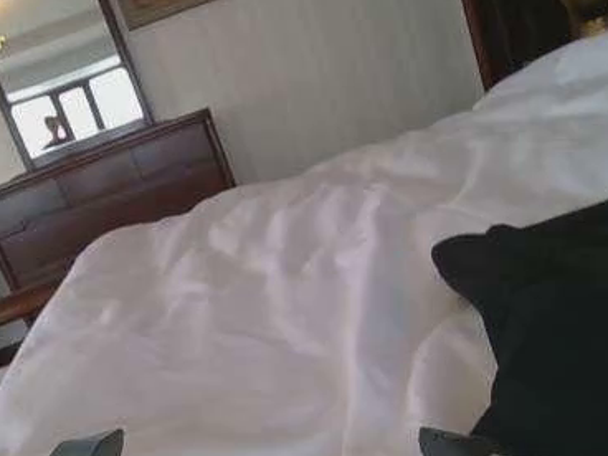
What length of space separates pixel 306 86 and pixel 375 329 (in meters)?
3.303

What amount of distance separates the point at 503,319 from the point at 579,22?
255.0 cm

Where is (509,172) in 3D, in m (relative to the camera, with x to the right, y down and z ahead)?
(0.228, -0.060, 0.765)

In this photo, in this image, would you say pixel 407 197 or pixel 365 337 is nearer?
pixel 365 337

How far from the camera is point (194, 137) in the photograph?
300.6 centimetres

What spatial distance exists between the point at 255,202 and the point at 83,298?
435 millimetres

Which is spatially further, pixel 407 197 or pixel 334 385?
pixel 407 197

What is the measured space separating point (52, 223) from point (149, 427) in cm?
272.3

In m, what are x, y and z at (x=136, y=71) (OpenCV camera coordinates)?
(-0.868, -0.803, 3.386)

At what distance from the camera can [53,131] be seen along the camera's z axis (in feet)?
10.736

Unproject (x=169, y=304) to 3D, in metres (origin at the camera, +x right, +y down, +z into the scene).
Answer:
(-0.139, 0.079, 0.659)

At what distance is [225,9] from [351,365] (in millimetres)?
3343

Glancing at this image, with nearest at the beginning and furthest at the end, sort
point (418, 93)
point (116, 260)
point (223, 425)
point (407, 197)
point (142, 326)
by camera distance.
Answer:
point (223, 425), point (142, 326), point (407, 197), point (116, 260), point (418, 93)

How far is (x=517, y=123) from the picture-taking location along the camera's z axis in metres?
1.165

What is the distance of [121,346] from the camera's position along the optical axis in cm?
53.9

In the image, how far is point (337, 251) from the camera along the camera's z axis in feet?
2.192

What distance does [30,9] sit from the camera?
3.185 m

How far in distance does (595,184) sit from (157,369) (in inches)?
16.71

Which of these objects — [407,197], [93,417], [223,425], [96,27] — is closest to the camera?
[223,425]

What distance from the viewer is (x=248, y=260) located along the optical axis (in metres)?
0.769

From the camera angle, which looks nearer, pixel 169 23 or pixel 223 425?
pixel 223 425

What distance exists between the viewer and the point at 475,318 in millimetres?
401

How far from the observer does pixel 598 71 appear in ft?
4.577
